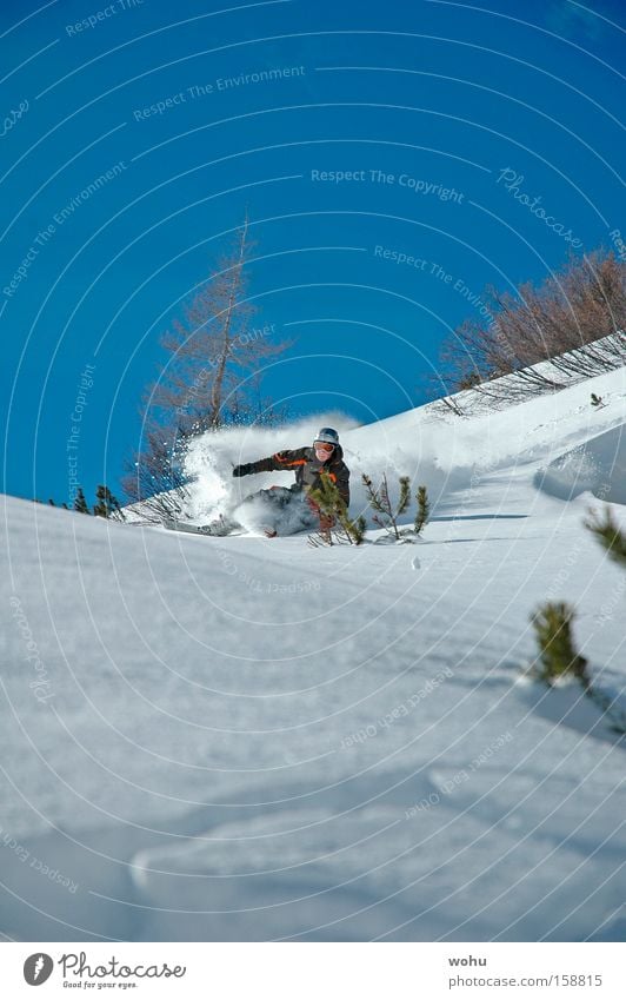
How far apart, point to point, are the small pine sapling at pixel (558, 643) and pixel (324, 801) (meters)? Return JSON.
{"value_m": 1.04}
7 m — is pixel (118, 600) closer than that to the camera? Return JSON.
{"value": true}
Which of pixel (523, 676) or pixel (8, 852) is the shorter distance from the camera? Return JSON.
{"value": "pixel (8, 852)"}
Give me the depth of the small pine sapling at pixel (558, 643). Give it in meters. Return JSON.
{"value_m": 3.39}
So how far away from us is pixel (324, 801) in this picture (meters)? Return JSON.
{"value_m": 3.02}
